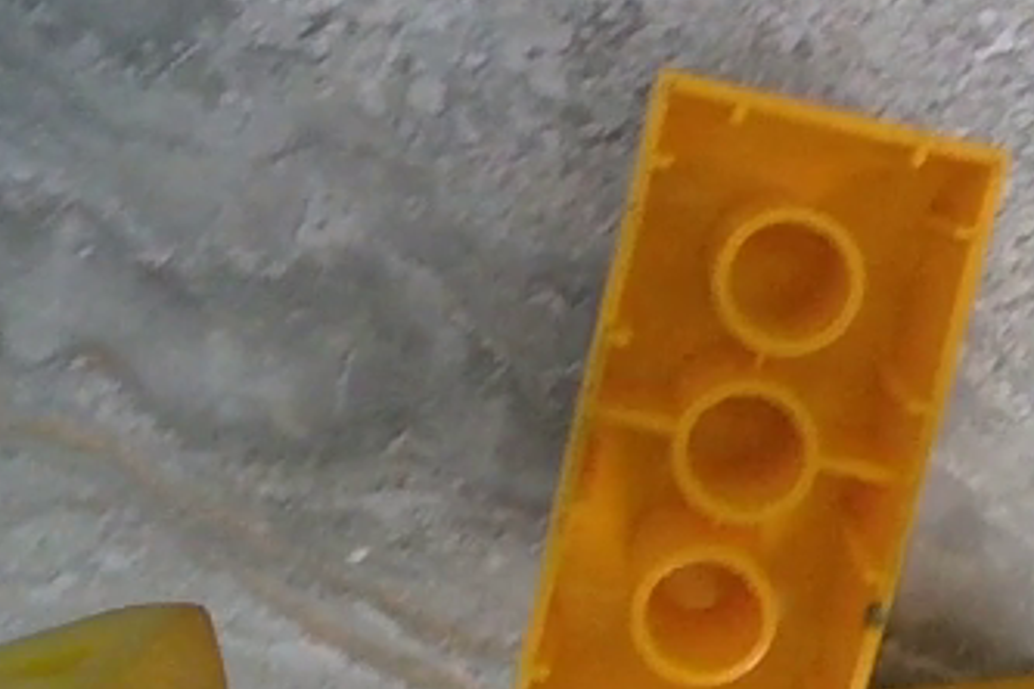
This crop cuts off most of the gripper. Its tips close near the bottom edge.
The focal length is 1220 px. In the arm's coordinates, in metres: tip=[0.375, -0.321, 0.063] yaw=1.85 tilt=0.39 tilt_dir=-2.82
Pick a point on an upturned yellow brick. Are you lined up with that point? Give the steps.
Upturned yellow brick: at (752, 445)
Going straight down, the gripper lands at: (656, 583)
Gap right in the image ≈ 0.010 m
Gap up in the image ≈ 0.012 m
Image right, in the arm's axes = (cos(yaw), sin(yaw)) = (cos(1.85), sin(1.85)) = (-0.276, 0.961)
Image up, in the arm's axes = (-sin(yaw), cos(yaw)) = (-0.961, -0.276)
Move = gap right · image right + gap up · image up = 0.010 · (-0.276, 0.961) + 0.012 · (-0.961, -0.276) = (-0.014, 0.006) m
Goal = tip + move = (0.375, -0.321) + (-0.014, 0.006) = (0.361, -0.315) m
Distance to move = √((-0.014)² + 0.006²) = 0.015 m
Lined up (within 0.02 m)? 0.015 < 0.02, so yes
